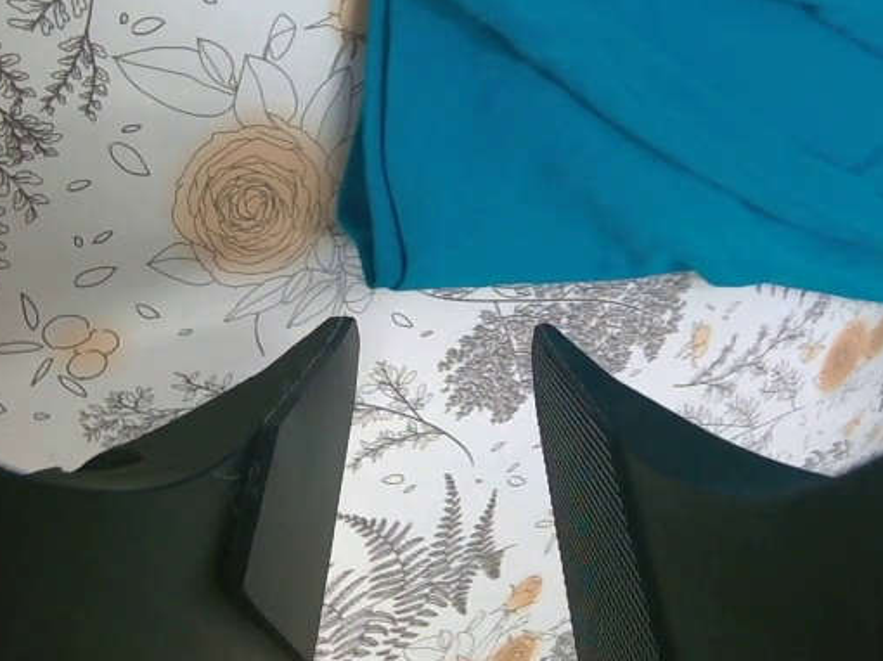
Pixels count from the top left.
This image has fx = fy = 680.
Prompt: Which direction and how far sideways to align the fingertips with the teal cloth at pixel <663, 51>, in inches?
Response: Should be 2.8 inches right.

Prompt: Still short of the teal cloth at pixel <663, 51> after the jaws advance 10 inches straight ahead? Reply YES or NO.
Response: NO

